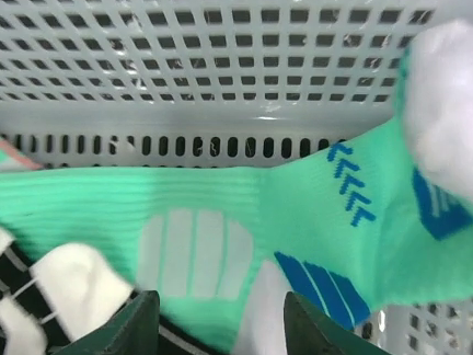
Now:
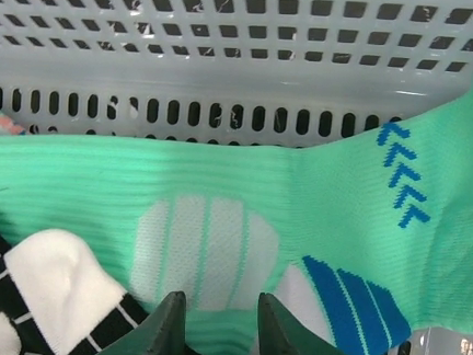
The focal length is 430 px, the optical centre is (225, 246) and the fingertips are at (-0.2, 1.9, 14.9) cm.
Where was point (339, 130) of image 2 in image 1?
[298, 152]
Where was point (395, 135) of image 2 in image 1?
[341, 152]
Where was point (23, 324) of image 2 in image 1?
[48, 323]
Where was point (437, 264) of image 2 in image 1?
[383, 253]
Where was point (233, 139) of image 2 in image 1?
[213, 164]
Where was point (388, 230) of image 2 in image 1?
[343, 229]
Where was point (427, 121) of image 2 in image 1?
[365, 140]
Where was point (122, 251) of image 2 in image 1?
[128, 257]
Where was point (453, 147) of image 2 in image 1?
[387, 159]
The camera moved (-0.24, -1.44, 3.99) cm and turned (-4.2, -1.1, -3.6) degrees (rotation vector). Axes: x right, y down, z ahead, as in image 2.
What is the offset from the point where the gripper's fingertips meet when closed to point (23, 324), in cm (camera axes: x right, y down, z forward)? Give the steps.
Same point in image 1: (48, 323)
Lens distortion: small
With the camera's turn undone = (48, 323) rotated by (4.2, 1.1, 3.6) degrees = (56, 280)
Shift in y = 280 - 324 = -44 px
Pixels from centre = 280 - 246 = 34 px
Depth = (focal length * move down - pixels from centre * move ahead) / shift = (430 * (-1.44) - 34 * 3.99) / (-44) = (-619.2 - 135.66) / (-44) = -754.86 / (-44) = 17.2 cm
Right of the camera = (x - centre x) * depth / focal length = (23 - 225) * 17.2 / 430 = -8.1 cm
Down from the camera = (y - centre y) * depth / focal length = (324 - 246) * 17.2 / 430 = 3.1 cm
From the fingertips = (right, down, depth) - fingertips = (-8.1, 3.1, 17.2) - (-0.2, 1.9, 14.9) = (-7.9, 1.2, 2.3) cm
Between the fingers? no
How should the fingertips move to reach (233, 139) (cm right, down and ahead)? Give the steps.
Same point in image 1: (213, 164)
Lens distortion: small
With the camera's turn undone = (213, 164) rotated by (4.2, 1.1, 3.6) degrees = (227, 131)
Shift in y = 131 - 139 = -8 px, too small to triangulate
Depth by eye ~ 18.9 cm
Right of the camera = (x - centre x) * depth / focal length = (233 - 225) * 18.9 / 430 = 0.4 cm
Down from the camera = (y - centre y) * depth / focal length = (139 - 246) * 18.9 / 430 = -4.7 cm
From the fingertips = (right, down, depth) - fingertips = (0.4, -4.7, 18.9) - (-0.2, 1.9, 14.9) = (0.6, -6.6, 4.0) cm
Between the fingers? no
